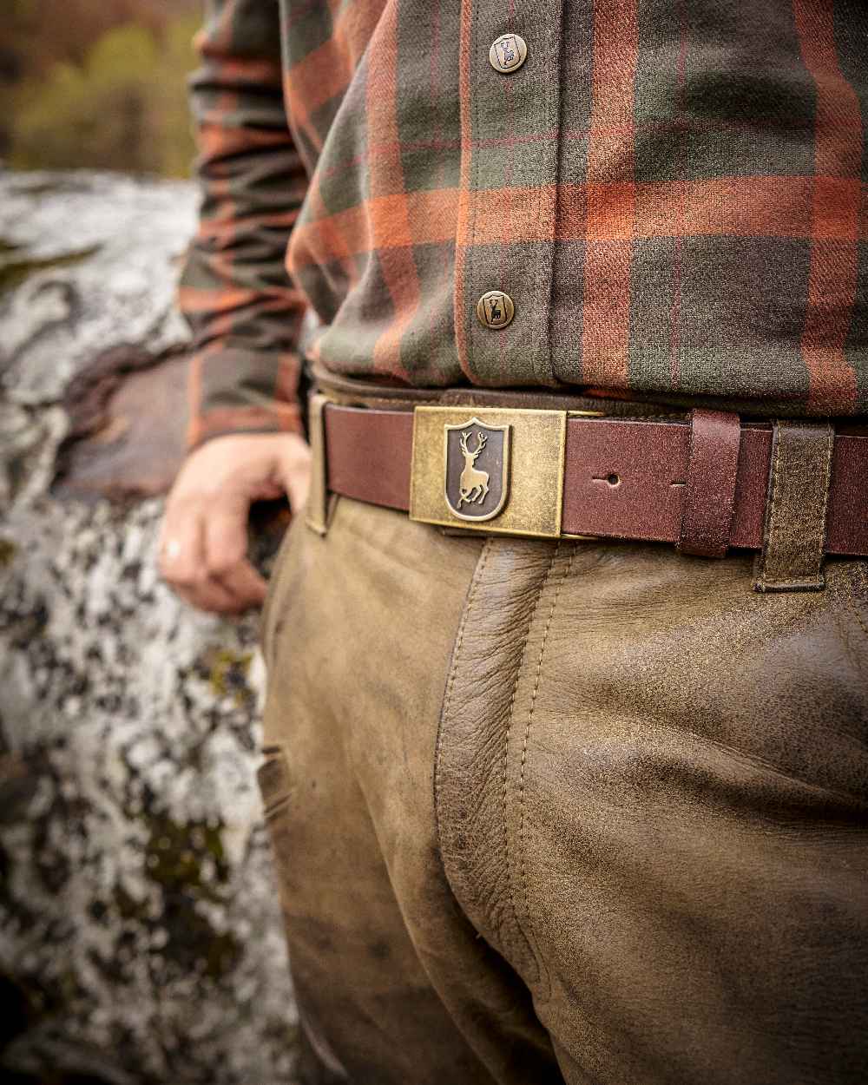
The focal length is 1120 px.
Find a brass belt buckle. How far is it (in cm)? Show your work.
Location: (489, 469)
Endpoints: (412, 459), (562, 478)
Size in pixels = √((562 − 412)² + (478 − 459)²) = 151 px
Physical size ≈ 5.0 cm
Distance from the camera = focal length × physical size ÷ size in pixels = 1120 × 5.0 ÷ 151 = 37.1 cm
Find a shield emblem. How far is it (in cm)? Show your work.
Location: (476, 469)
Endpoints: (476, 417), (476, 519)
Size in pixels = 519 − 417 = 102 px
Physical size ≈ 3.3 cm
Distance from the camera = focal length × physical size ÷ size in pixels = 1120 × 3.3 ÷ 102 = 36.2 cm
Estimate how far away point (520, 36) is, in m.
0.35
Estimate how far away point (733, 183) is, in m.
0.34
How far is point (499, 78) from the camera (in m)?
0.35
